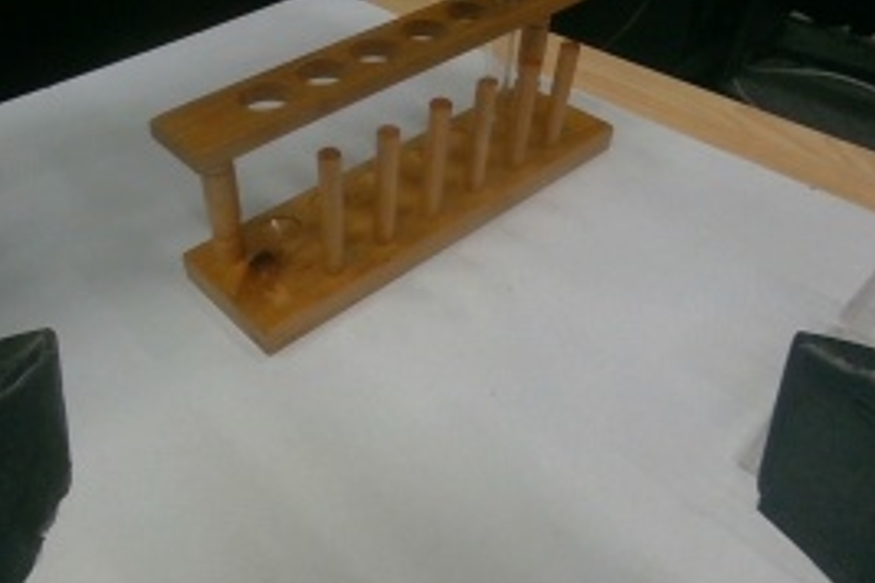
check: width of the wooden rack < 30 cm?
yes
